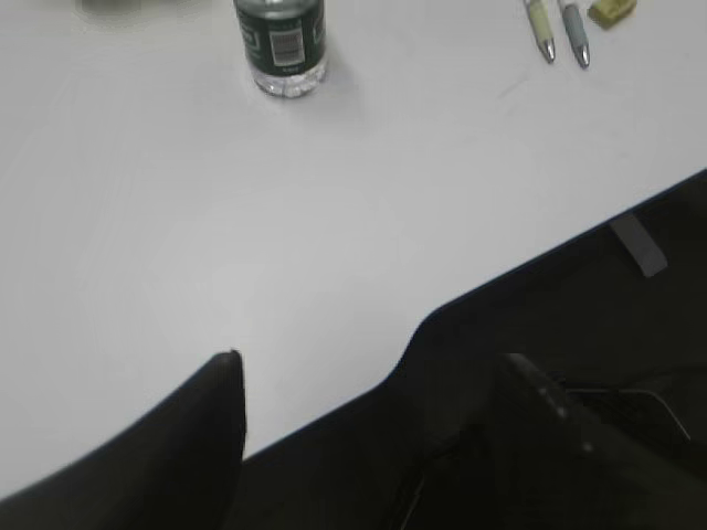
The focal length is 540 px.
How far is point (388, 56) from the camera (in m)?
0.416
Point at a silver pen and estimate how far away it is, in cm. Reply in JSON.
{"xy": [578, 22], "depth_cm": 42.0}
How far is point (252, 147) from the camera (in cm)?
38.5
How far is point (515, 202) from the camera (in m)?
0.371
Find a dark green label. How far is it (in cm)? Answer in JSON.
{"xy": [285, 46], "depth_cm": 35.0}
